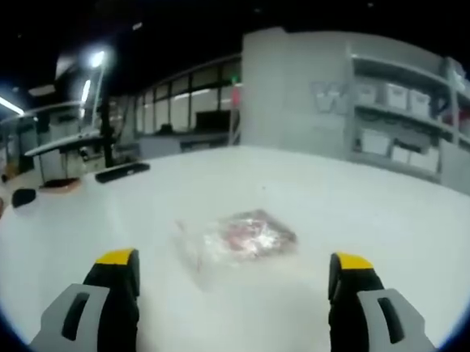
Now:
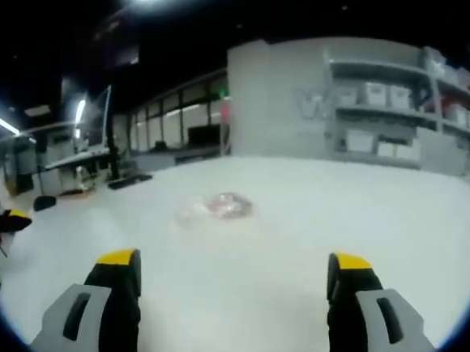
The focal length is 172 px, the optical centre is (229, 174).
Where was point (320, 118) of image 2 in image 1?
[336, 114]
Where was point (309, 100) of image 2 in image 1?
[326, 95]
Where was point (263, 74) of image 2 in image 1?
[280, 63]
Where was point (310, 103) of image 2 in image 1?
[327, 97]
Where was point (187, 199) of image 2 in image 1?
[192, 211]
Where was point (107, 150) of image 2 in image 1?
[97, 133]
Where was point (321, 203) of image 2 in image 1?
[372, 230]
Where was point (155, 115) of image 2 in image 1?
[163, 97]
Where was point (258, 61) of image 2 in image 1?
[275, 48]
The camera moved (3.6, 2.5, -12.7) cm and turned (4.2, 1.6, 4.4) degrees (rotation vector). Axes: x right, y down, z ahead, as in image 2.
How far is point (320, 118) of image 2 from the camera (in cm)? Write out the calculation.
Same point in image 1: (336, 114)
Lens distortion: too large to triangulate
Depth by eye: about 229.7 cm
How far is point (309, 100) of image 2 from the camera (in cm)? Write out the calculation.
Same point in image 1: (326, 95)
Lens distortion: too large to triangulate
Depth by eye: about 234.2 cm
